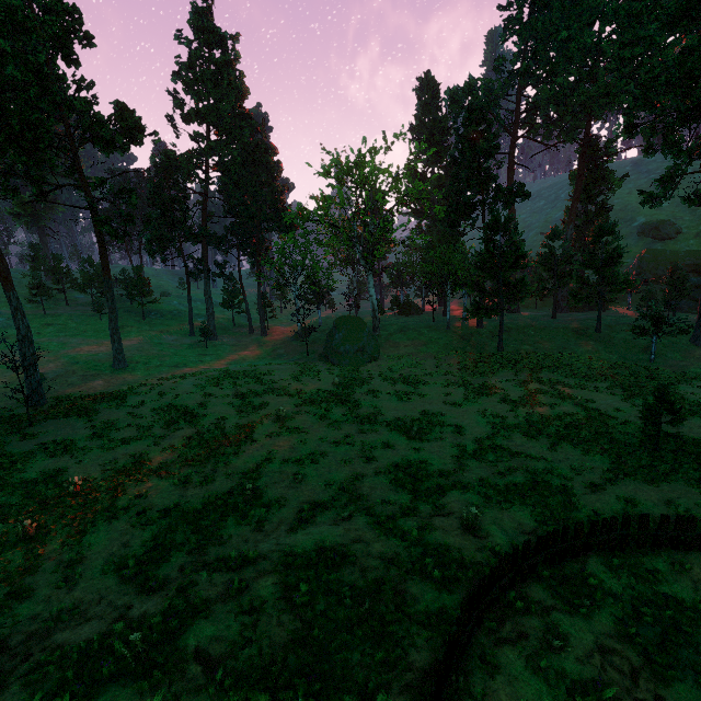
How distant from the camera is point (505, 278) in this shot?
37.5m

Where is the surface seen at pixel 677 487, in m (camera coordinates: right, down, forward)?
(13.83, 5.82, 14.83)

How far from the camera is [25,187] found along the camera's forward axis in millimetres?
69000

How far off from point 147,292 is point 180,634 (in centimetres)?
5891

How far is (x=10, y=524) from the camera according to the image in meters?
13.9

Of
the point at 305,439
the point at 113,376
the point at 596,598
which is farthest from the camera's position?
the point at 113,376

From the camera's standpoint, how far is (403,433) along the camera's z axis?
21812 millimetres

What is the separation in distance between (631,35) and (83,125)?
5630 centimetres

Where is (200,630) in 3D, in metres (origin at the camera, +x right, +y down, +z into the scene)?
(-3.38, 6.33, 7.93)

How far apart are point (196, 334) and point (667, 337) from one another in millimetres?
58374

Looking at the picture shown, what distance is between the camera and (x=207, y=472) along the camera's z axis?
683 inches

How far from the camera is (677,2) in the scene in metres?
39.1

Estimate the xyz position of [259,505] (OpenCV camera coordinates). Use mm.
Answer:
(-3808, 6453, 14594)

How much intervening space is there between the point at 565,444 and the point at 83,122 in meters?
42.6

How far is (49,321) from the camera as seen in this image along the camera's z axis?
49.9 metres

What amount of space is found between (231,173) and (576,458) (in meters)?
48.9

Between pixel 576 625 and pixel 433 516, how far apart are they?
4860 mm

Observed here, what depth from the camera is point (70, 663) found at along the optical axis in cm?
763

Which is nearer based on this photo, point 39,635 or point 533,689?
point 533,689

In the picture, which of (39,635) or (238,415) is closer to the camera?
(39,635)

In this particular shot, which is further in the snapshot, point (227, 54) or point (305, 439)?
point (227, 54)

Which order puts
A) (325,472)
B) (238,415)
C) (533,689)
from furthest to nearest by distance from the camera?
(238,415) > (325,472) > (533,689)

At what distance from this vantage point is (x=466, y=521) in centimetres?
1207
